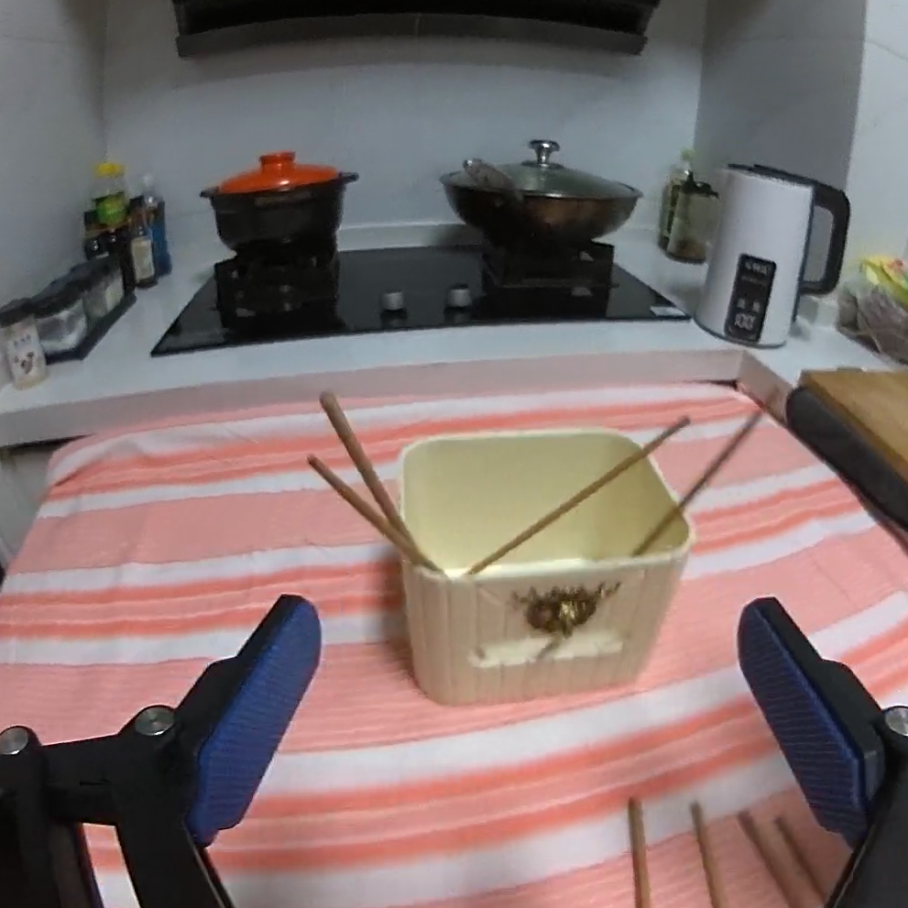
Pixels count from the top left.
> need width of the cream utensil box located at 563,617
149 mm
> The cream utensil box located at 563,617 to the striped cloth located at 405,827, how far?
155 mm
